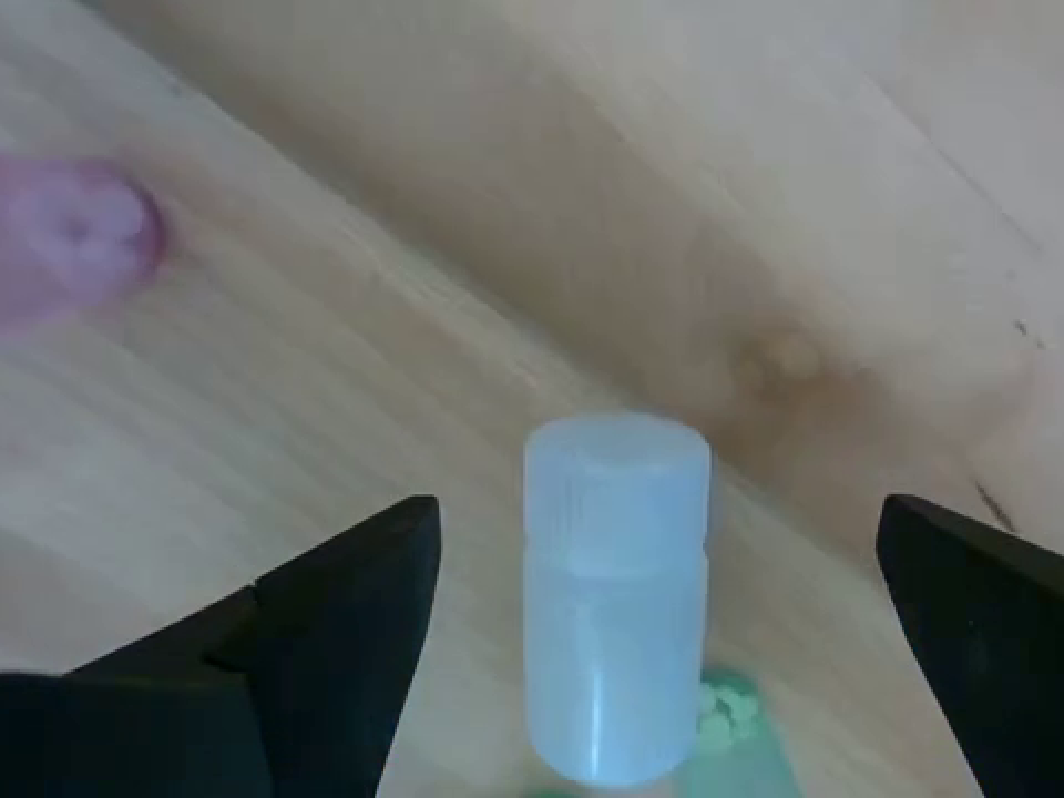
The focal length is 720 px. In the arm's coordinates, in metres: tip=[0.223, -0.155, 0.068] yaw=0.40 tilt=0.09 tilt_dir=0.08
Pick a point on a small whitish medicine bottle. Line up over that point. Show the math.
Small whitish medicine bottle: at (617, 466)
Where the gripper would land: (640, 502)
Gap right in the image ≈ -0.003 m
Gap up in the image ≈ 0.006 m
Image right, in the arm's axes = (cos(yaw), sin(yaw)) = (cos(0.40), sin(0.40)) = (0.921, 0.389)
Image up, in the arm's axes = (-sin(yaw), cos(yaw)) = (-0.389, 0.921)
Move = gap right × image right + gap up × image up = -0.003 × (0.921, 0.389) + 0.006 × (-0.389, 0.921) = (-0.005, 0.004) m
Goal = tip + move = (0.223, -0.155) + (-0.005, 0.004) = (0.218, -0.151) m
Distance to move = √((-0.005)² + 0.004²) = 0.006 m
Lined up already (within 0.02 m)? 0.006 < 0.02, so yes
